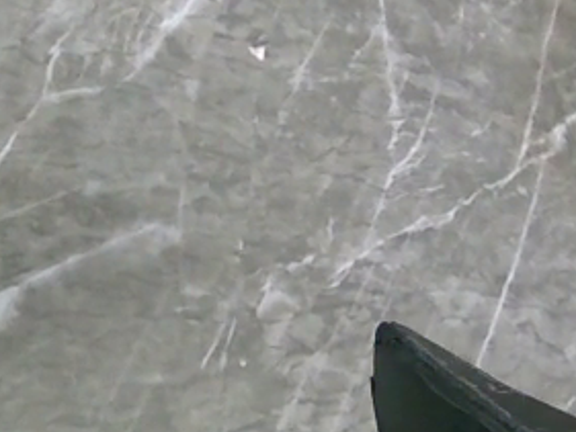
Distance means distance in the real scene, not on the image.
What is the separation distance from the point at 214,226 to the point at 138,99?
7.1 centimetres

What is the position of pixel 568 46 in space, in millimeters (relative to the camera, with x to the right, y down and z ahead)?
(186, -114, 573)

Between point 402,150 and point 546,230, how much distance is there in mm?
125

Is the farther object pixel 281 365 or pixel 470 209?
pixel 470 209

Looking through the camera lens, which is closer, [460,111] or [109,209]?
[109,209]

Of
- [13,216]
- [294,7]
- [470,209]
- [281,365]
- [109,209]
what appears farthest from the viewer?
[470,209]

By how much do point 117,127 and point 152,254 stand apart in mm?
61

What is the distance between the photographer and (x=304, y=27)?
441 millimetres

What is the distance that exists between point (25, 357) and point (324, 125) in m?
0.203

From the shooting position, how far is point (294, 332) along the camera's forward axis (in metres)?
0.409

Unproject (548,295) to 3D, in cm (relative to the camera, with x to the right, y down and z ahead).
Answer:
(16.0, 5.0, 52.6)

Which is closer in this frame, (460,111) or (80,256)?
(80,256)

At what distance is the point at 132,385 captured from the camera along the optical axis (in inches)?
13.92

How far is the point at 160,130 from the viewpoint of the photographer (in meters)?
0.381

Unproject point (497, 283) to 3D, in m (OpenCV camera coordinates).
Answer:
(0.123, 0.041, 0.500)

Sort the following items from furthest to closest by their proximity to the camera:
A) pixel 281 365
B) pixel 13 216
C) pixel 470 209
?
pixel 470 209 → pixel 281 365 → pixel 13 216

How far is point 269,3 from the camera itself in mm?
430

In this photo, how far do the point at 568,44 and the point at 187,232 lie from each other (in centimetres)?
32.7

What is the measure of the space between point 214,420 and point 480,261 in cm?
20.2

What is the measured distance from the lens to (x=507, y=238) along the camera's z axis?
1.674ft

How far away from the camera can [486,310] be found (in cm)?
49.2

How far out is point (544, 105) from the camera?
54.9cm

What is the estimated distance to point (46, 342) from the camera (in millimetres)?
333
